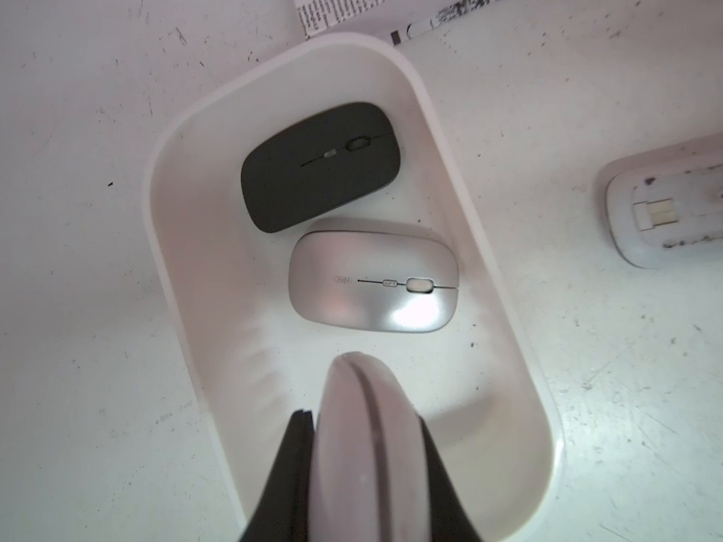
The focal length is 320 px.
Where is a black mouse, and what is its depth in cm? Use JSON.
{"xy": [334, 157], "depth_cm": 20.3}
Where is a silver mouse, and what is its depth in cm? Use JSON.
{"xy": [368, 282], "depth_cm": 19.4}
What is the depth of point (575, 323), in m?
0.199
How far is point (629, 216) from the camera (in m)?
0.176
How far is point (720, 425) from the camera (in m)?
0.185
